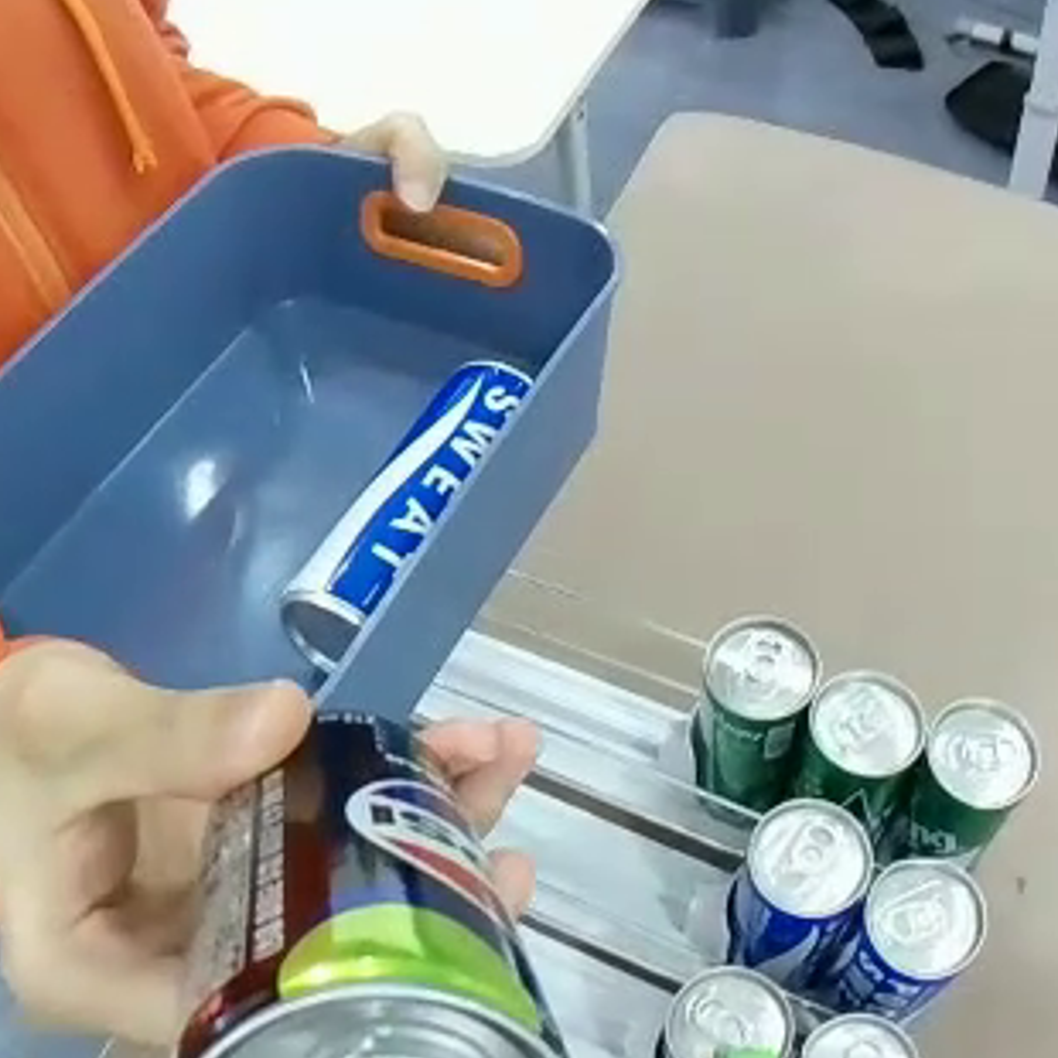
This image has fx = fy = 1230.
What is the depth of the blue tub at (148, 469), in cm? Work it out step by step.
Real span ≈ 21.4 cm
Opposite edges: (44, 332), (545, 511)
Apparent span = sqrt((545 - 44)^2 + (511 - 332)^2) = 532 px
Depth = focal length * real span / apparent span = 1230 * 21.4 / 532 = 49.5 cm
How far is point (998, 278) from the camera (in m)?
0.796
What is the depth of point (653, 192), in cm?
89.5
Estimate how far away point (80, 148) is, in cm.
50.0
